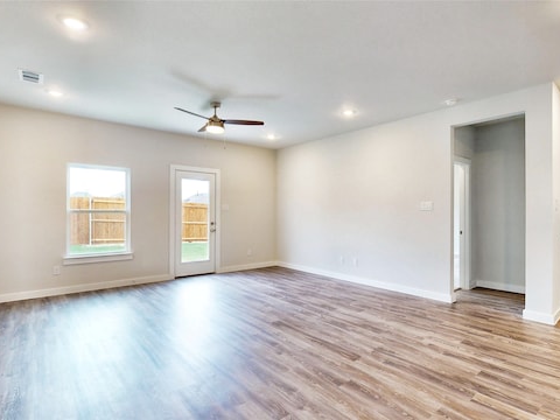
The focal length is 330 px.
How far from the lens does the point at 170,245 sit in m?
6.23

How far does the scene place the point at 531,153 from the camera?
3581 mm

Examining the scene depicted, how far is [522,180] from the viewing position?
4.72m

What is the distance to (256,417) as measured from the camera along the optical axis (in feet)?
6.74

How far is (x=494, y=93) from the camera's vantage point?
379 cm

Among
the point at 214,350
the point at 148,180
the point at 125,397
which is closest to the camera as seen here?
the point at 125,397

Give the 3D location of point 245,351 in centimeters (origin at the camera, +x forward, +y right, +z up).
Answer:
(301, -30, -129)

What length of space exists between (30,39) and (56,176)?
2777 millimetres

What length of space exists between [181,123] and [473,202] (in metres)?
5.03

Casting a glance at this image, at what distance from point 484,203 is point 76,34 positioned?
19.0 ft

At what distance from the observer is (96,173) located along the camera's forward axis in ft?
18.5

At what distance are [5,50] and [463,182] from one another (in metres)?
5.97

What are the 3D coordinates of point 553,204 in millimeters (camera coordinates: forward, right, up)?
(3445, 3074, 59)

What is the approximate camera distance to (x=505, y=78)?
3.36 m

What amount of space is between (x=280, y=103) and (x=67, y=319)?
3.72 metres

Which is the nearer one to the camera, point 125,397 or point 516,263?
point 125,397

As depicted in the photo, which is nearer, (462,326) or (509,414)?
(509,414)

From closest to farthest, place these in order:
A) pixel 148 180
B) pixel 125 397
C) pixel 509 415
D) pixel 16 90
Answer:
pixel 509 415 < pixel 125 397 < pixel 16 90 < pixel 148 180

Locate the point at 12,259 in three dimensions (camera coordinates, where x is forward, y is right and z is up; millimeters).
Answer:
(4894, -3750, -699)

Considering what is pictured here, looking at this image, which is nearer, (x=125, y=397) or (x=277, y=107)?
(x=125, y=397)

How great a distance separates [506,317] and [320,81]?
351 cm

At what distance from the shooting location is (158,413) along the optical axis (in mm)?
2133

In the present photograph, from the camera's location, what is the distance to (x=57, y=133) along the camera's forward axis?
5213 mm
